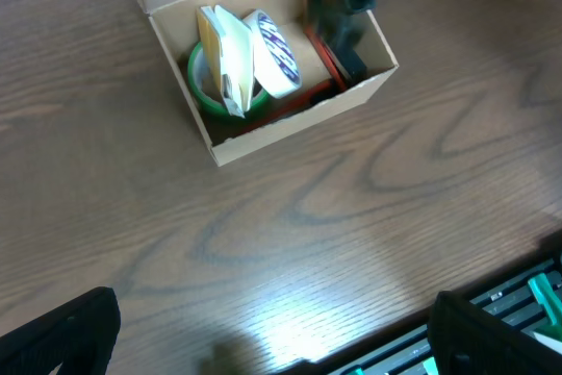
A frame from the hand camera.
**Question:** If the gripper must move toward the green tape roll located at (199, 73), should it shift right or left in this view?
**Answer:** left

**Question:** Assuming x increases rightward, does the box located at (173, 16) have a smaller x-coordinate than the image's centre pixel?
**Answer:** yes

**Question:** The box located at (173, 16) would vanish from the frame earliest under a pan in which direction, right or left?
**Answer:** right

